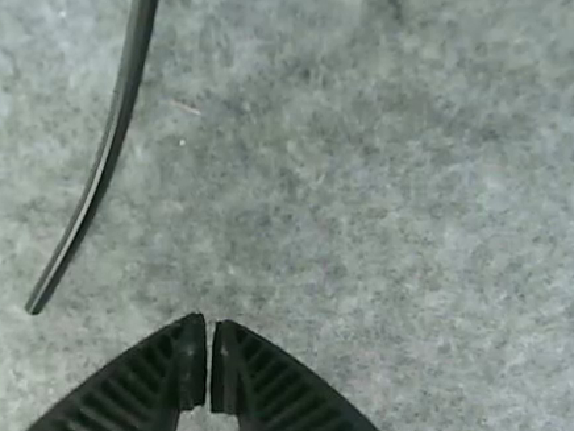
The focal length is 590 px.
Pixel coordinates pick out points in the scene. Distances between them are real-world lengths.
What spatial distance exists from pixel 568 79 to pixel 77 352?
0.380ft

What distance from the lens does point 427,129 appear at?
12.1 centimetres

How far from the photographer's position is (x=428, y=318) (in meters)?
0.13

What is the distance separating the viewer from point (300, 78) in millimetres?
116

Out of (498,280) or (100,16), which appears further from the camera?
(498,280)

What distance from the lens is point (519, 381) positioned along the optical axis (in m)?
0.14

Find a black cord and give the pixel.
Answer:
(105, 161)

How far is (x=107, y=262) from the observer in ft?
0.40

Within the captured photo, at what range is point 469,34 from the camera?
11.7 centimetres

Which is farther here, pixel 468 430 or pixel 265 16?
pixel 468 430

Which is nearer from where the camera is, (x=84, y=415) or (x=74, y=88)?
(x=84, y=415)

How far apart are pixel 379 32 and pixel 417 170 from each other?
0.093 feet

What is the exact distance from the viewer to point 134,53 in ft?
0.37

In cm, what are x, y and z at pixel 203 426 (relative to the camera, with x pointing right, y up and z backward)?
(-1.9, -4.9, -13.5)

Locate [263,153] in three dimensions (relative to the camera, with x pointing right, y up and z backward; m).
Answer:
(-0.005, 0.012, -0.120)

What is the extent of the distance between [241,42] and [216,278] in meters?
0.05

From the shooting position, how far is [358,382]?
13.5 cm
